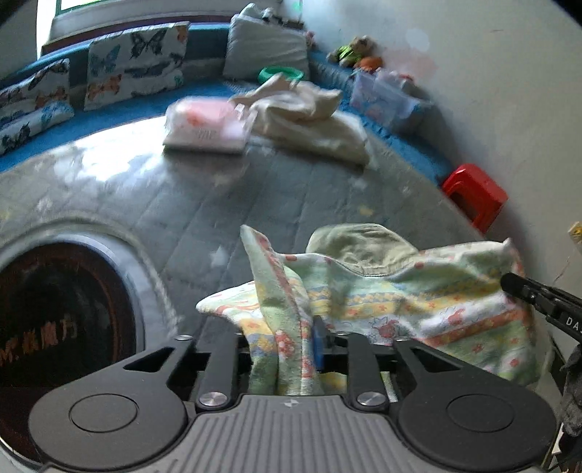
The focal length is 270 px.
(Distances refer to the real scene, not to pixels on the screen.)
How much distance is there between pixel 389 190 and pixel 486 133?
49.55 inches

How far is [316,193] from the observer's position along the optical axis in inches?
13.34

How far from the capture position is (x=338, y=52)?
149.8 centimetres

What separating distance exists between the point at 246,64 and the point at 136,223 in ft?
5.413

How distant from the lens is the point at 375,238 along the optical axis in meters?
0.277

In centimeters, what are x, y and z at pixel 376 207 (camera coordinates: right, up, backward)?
(11.4, 6.7, -35.2)

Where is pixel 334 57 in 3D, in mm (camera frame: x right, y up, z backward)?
(290, 1394, -1507)

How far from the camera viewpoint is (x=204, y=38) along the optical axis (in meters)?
1.226

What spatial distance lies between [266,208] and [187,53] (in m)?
1.636

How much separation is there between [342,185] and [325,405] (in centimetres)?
33.8

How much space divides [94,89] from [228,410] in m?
1.711

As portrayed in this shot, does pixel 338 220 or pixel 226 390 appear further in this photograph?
pixel 338 220

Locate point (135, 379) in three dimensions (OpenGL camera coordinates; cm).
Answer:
(-4.4, -3.5, -6.1)

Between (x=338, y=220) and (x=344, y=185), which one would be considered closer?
(x=338, y=220)

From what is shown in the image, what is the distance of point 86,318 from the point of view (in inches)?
7.09

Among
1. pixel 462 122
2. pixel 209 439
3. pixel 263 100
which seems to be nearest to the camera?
pixel 209 439

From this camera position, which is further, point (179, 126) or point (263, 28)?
point (263, 28)

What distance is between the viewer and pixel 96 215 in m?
0.243

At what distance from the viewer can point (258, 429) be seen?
0.050 m

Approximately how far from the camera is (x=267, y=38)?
1.360 meters

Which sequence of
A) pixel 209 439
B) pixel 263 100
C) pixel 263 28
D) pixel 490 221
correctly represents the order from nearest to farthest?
pixel 209 439 → pixel 263 100 → pixel 490 221 → pixel 263 28

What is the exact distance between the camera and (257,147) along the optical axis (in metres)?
0.378

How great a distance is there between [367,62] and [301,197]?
1.661 m
